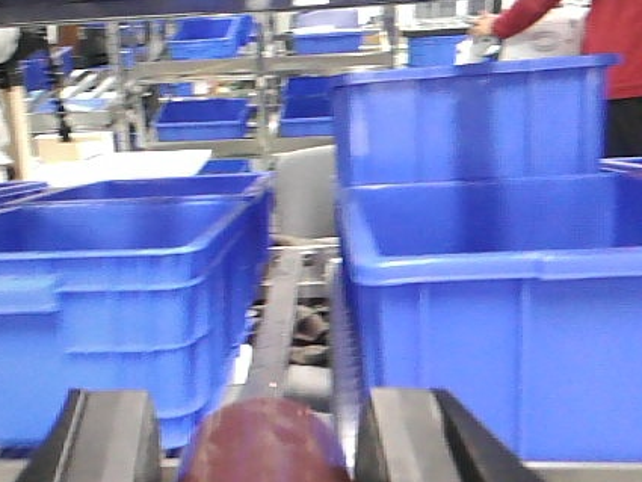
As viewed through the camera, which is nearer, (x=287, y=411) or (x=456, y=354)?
(x=287, y=411)

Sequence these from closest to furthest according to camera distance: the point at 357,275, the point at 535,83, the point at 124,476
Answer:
the point at 124,476, the point at 357,275, the point at 535,83

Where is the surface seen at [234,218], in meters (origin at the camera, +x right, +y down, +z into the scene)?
(-0.090, -0.023, 0.782)

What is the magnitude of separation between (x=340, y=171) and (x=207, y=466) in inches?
33.98

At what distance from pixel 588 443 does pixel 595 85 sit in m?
0.48

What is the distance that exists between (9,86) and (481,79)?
1.43 meters

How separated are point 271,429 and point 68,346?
50.9 centimetres

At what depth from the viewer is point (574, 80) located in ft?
2.88

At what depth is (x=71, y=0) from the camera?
109.7 cm

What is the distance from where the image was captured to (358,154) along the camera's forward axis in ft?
2.99

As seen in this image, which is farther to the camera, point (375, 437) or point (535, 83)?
point (535, 83)

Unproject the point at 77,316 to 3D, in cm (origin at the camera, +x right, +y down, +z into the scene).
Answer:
(-19.0, 6.0, 57.6)

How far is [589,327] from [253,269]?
0.52 meters

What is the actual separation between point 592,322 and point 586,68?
17.39 inches

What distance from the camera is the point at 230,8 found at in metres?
1.10

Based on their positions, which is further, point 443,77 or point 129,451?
point 443,77

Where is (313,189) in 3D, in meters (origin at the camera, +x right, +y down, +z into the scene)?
(-0.018, -0.124, 1.831)

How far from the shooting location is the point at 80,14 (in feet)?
3.59

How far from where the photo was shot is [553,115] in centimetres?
88.7

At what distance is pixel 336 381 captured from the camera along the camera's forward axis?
75.7 centimetres

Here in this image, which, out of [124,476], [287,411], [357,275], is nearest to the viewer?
[124,476]

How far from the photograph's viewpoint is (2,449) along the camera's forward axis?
622mm

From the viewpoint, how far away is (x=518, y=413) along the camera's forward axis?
1.793 ft
